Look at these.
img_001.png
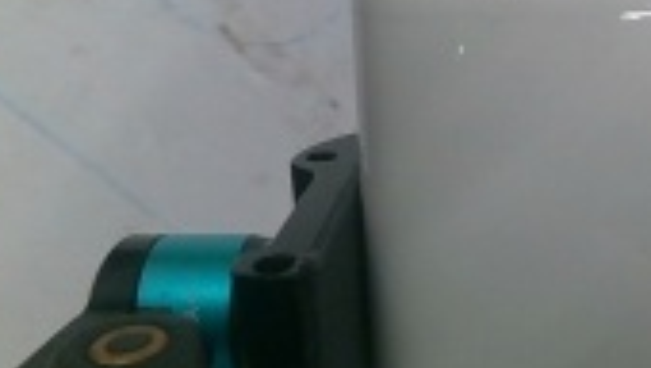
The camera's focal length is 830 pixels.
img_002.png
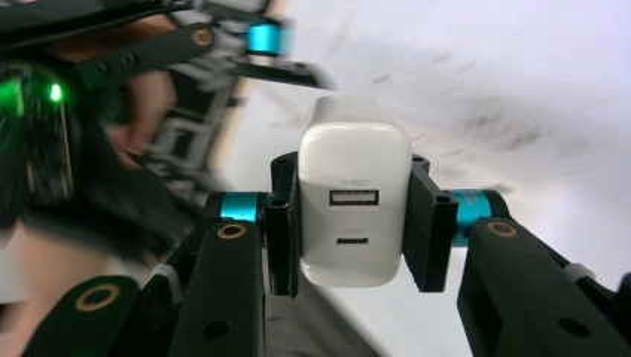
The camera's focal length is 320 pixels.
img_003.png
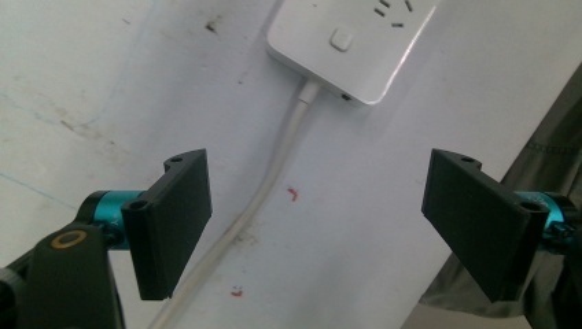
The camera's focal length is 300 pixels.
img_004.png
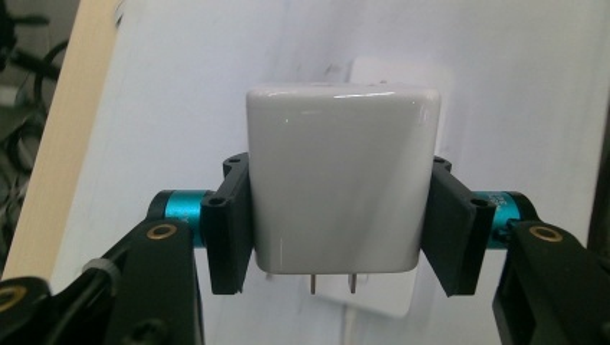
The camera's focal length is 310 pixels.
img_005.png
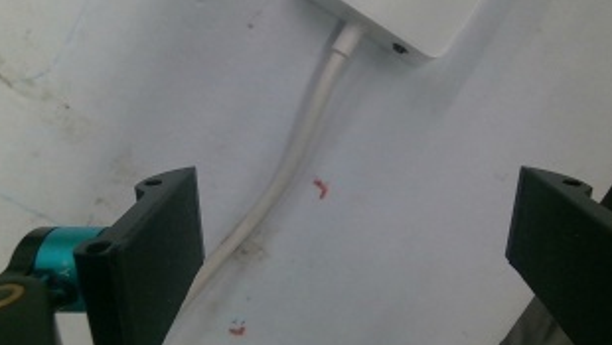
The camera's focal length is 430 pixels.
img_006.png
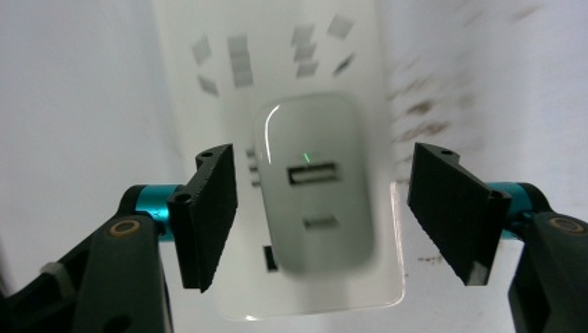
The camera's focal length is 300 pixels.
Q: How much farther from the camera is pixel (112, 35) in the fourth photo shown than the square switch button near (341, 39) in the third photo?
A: 18.5 cm.
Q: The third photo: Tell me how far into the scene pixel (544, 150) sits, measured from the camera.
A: ~33.0 cm.
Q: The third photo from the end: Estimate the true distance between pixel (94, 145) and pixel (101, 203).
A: ~6.8 cm.
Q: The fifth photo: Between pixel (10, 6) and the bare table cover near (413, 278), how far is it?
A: ~25.4 cm.
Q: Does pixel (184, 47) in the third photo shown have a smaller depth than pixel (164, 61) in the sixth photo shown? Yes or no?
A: No.
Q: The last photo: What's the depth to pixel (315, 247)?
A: ~13.1 cm.
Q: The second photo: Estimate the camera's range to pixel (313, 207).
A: ~9.5 cm.
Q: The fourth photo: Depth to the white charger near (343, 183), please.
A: ~8.4 cm.
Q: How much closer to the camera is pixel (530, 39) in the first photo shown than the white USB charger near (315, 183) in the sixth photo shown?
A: 5.0 cm.
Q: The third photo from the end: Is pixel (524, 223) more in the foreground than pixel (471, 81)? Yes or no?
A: Yes.
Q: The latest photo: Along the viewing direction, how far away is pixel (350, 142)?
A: ~12.3 cm.
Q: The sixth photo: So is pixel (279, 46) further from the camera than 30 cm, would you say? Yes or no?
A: No.
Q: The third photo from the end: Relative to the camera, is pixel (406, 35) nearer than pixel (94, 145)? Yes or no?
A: Yes.
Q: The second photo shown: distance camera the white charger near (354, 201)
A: ~9.4 cm.
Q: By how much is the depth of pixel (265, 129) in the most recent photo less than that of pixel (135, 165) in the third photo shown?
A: 9.6 cm.
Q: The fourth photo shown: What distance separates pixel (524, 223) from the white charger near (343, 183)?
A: ~4.4 cm.
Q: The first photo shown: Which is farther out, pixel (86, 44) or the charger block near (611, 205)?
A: Pixel (86, 44).
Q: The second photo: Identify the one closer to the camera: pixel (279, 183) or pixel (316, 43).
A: Pixel (279, 183).
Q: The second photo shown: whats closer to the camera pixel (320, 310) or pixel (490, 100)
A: Pixel (490, 100).
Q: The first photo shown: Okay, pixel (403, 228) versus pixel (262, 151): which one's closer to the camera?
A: Pixel (403, 228).
